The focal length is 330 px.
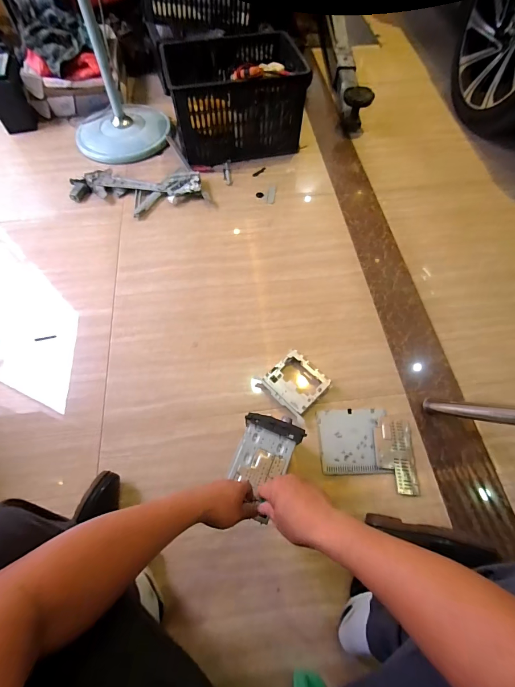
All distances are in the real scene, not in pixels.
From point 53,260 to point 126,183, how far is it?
42.3cm

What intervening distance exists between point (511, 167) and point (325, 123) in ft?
2.718

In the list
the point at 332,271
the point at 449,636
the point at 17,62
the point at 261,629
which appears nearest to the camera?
the point at 449,636

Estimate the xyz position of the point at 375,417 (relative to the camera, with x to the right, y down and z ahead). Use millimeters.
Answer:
(310, 193, 853)

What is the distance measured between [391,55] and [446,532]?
7.707 ft

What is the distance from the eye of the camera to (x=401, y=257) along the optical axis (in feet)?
3.616

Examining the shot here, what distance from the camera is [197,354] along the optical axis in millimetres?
933

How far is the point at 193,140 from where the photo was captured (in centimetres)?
126.3

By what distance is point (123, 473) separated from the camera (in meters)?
0.797

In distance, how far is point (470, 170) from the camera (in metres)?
1.268

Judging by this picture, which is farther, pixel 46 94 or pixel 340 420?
pixel 46 94

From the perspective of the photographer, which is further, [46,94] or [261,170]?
[46,94]

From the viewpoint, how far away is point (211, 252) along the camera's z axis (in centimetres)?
109.3

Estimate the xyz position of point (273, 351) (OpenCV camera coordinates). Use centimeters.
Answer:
(4.7, 2.2, 94.1)

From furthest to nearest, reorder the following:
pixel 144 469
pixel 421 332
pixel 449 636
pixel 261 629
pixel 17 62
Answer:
1. pixel 17 62
2. pixel 421 332
3. pixel 144 469
4. pixel 261 629
5. pixel 449 636

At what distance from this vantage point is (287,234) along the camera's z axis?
115.1cm

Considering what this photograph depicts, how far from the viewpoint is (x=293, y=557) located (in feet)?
2.340

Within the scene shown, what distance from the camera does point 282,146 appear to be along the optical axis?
134.9 cm

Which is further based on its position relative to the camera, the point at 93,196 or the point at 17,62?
the point at 17,62

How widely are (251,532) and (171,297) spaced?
0.691 metres

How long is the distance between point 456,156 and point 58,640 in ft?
5.765

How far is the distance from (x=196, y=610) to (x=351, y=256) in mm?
1056

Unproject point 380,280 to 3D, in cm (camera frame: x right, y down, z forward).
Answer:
(40.2, -20.5, 106.1)
